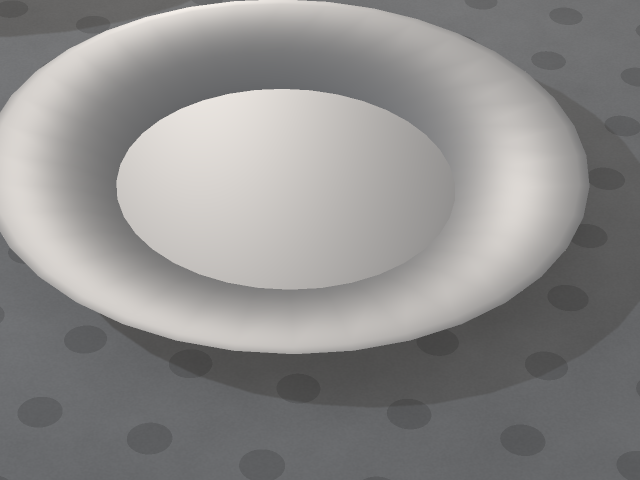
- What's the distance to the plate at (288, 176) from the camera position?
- 578mm
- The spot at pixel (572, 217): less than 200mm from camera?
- no
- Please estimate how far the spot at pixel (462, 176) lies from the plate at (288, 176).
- 54mm
